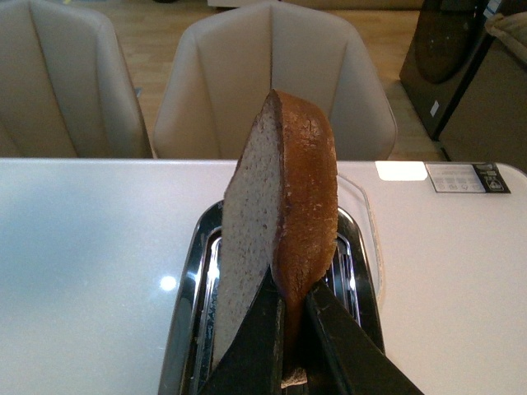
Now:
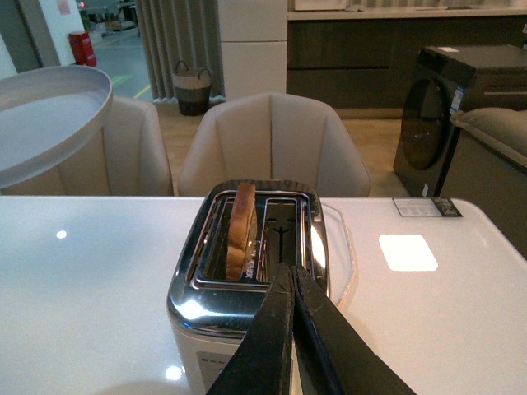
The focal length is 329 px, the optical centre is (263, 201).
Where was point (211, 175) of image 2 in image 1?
[195, 125]
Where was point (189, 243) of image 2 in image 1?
[175, 359]
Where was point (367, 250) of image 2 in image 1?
[398, 247]
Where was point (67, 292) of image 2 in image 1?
[21, 319]
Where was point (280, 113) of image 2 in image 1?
[285, 36]
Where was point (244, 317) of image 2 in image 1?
out of view
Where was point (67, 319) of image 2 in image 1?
[26, 362]
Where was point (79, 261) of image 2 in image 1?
[33, 268]
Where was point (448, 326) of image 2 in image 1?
[496, 361]
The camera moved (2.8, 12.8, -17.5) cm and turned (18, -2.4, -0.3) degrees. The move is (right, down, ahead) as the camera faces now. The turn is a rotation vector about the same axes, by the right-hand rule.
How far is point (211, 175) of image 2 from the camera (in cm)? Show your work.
Same point in image 1: (195, 125)
Lens distortion: small
With the camera's turn undone = (195, 125) rotated by (-18, 2.4, 0.3) degrees = (211, 230)
Parallax in y = 230 - 175 = 55 px
Pixels from centre = 230 - 201 = 29 px
Depth = (focal length × move down - pixels from centre × move ahead) / parallax = (329 × 12.8 - 29 × (-17.5)) / 55 = (4211.2 - (-507.5)) / 55 = 4718.7 / 55 = 85.8 cm
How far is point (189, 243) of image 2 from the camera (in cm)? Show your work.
Same point in image 1: (175, 359)
Lens distortion: small
With the camera's turn undone = (175, 359) rotated by (-18, 2.4, 0.3) degrees = (169, 511)
Parallax in y = 511 - 243 = 268 px
Pixels from centre = 511 - 201 = 310 px
Depth = (focal length × move down - pixels from centre × move ahead) / parallax = (329 × 12.8 - 310 × (-17.5)) / 268 = (4211.2 - (-5425)) / 268 = 9636.2 / 268 = 36.0 cm
